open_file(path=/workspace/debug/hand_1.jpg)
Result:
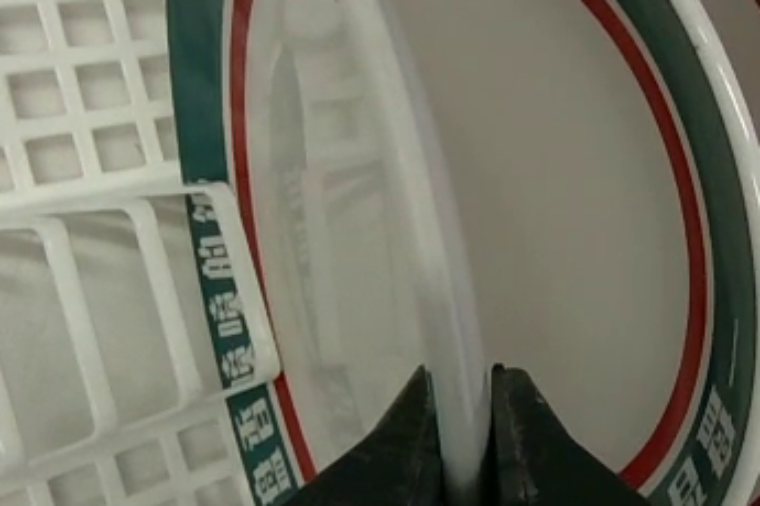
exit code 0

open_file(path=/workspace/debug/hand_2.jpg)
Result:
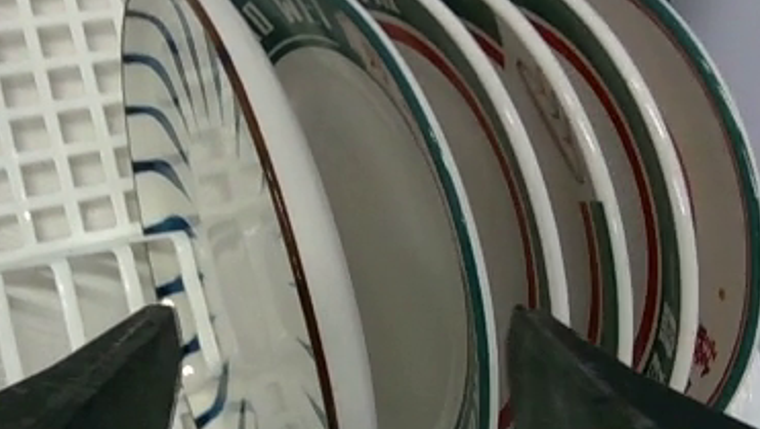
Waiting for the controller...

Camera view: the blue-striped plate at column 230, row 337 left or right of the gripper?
Left

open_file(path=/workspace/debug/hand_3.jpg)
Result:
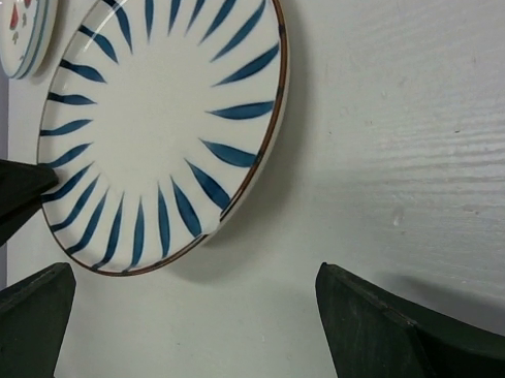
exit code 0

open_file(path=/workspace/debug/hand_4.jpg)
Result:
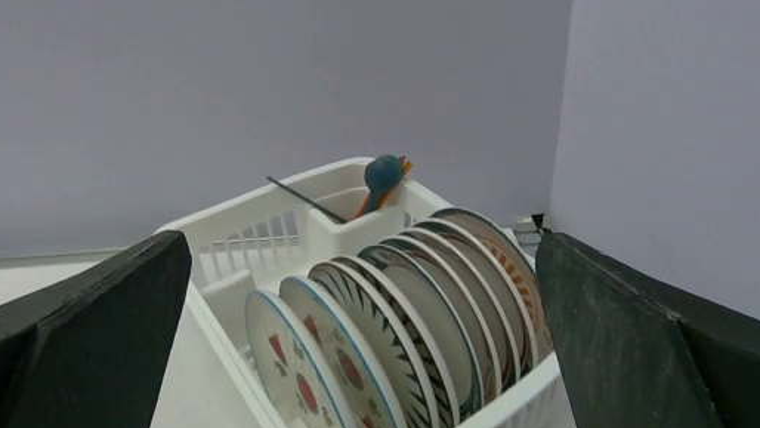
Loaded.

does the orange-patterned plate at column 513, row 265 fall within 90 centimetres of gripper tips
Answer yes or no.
Yes

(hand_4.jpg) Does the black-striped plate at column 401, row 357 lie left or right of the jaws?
Right

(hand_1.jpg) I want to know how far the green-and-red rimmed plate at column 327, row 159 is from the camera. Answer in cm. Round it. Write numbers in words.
Twenty centimetres

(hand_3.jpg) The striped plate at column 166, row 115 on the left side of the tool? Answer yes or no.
Yes

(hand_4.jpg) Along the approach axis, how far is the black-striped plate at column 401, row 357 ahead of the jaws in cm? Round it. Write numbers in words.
Ten centimetres

